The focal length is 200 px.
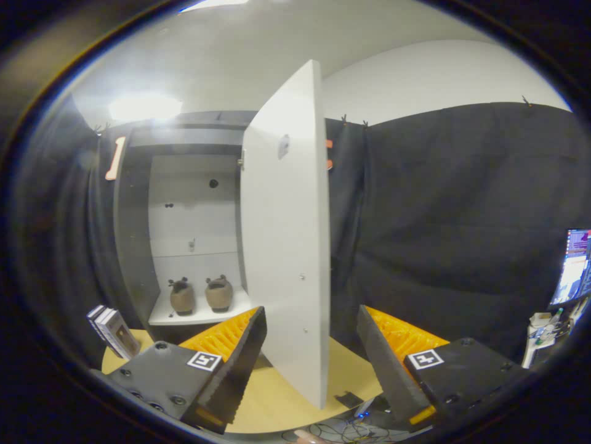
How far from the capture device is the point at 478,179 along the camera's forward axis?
0.57 metres

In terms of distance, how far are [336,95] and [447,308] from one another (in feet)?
5.95

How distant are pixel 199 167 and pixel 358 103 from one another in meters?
1.16

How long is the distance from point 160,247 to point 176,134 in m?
0.48

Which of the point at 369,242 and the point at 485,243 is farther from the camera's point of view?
the point at 369,242

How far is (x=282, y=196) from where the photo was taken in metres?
0.28

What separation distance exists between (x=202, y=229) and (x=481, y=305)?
48.40 inches

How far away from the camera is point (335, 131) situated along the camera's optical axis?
100.8cm

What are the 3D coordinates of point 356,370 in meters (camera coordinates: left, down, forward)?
(-0.202, 0.617, 0.515)

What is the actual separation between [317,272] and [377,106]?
132.1 cm

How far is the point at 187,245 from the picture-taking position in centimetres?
70.8

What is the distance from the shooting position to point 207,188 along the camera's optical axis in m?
0.74

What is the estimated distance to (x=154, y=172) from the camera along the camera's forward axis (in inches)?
24.79

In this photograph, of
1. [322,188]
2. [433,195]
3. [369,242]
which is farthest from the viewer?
[369,242]

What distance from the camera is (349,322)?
1128 millimetres

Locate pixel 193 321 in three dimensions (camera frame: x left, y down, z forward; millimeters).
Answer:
(294, 308, 446)

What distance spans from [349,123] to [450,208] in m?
0.78

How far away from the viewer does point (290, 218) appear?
0.27m

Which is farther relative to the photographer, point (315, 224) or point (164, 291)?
point (164, 291)

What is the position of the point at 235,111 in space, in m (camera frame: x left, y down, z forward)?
(0.323, -0.640, 0.855)

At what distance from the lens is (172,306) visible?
46.9 cm

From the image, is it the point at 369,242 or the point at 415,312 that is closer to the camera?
the point at 415,312

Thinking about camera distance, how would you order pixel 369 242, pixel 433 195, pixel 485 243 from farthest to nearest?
pixel 369 242
pixel 433 195
pixel 485 243
